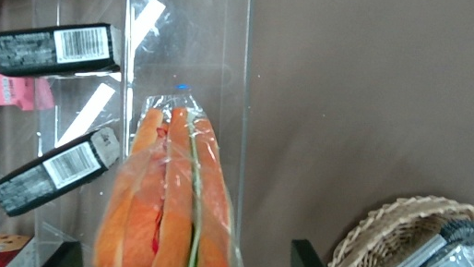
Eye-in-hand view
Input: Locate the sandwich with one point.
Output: column 172, row 223
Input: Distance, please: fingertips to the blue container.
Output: No blue container in view, so I can't say.
